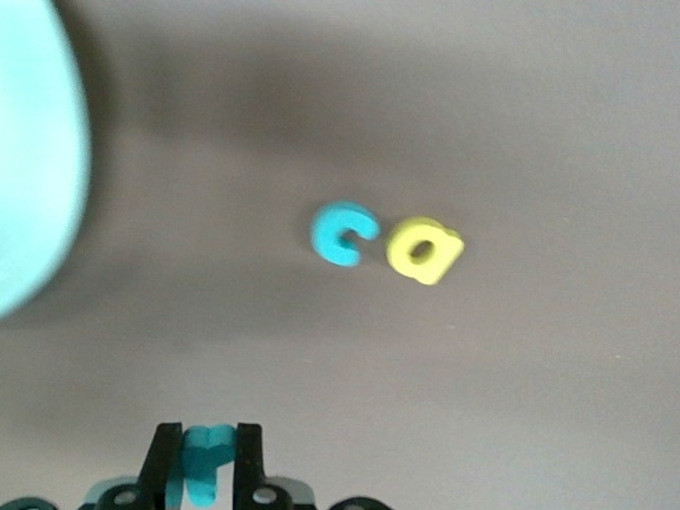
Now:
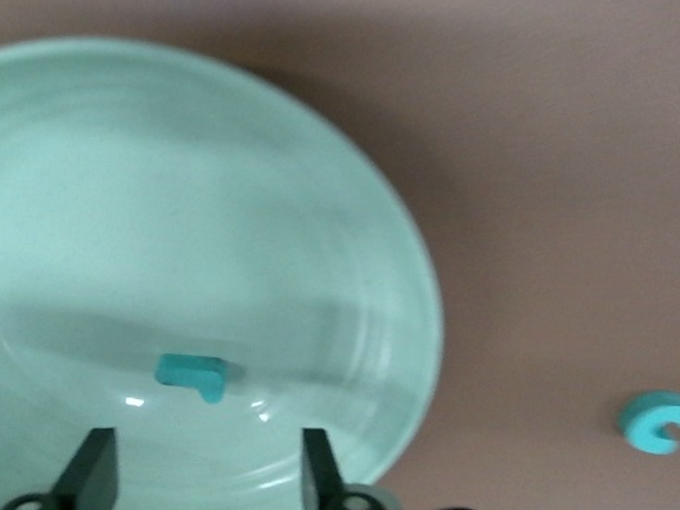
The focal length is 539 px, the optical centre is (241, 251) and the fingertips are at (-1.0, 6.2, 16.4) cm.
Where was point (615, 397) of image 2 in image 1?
[303, 211]
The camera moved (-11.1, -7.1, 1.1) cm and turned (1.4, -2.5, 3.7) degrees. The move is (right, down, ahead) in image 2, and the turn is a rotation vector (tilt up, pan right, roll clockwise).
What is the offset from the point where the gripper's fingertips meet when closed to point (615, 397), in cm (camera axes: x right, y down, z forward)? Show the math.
Same point in image 1: (303, 211)
Lens distortion: small
Corrected for the turn = (303, 211) rotated by (-1.4, 2.5, -3.7) degrees = (325, 219)
Disparity in x = 325 - 615 = -290 px
Pixels from centre = 325 - 241 = 84 px
Depth = (focal length × move right - pixels from centre × move ahead) / disparity = (539 × (-11.1) - 84 × 1.1) / (-290) = (-5982.9 - 92.4) / (-290) = -6075.3 / (-290) = 20.9 cm
Right of the camera ≈ 14.7 cm
Down from the camera ≈ 5.7 cm
Offset = (right, down, depth) - fingertips = (14.7, 5.7, 20.9) - (-1.0, 6.2, 16.4) = (15.7, -0.5, 4.5) cm
Between the fingers? no
